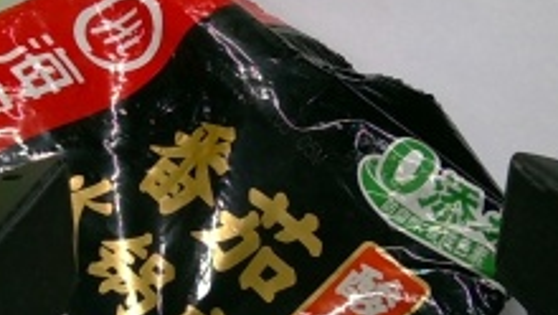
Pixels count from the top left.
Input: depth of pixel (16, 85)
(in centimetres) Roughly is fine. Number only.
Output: 13
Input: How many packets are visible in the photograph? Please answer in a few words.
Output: One packet
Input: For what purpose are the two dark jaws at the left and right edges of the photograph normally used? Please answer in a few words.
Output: Gripping and holding objects
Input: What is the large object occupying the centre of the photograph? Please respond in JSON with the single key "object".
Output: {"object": "glossy food packet"}
